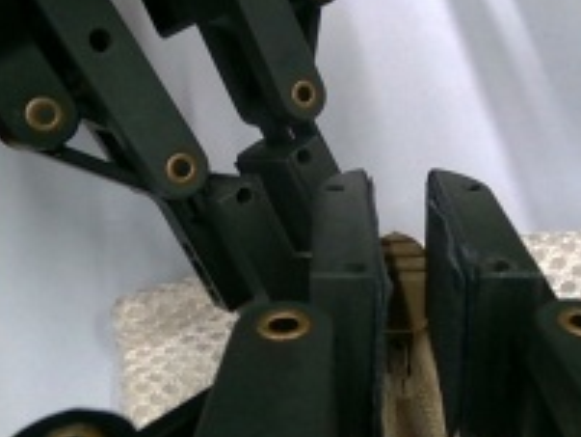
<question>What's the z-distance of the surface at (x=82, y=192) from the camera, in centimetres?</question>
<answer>16.9cm</answer>
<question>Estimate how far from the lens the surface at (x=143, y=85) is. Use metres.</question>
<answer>0.102m</answer>
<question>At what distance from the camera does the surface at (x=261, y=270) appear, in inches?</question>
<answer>4.5in</answer>
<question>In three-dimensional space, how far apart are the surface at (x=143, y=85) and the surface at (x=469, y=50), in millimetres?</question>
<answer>129mm</answer>
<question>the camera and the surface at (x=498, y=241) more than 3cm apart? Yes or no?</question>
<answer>yes</answer>
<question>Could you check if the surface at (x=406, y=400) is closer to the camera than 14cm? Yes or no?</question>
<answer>yes</answer>
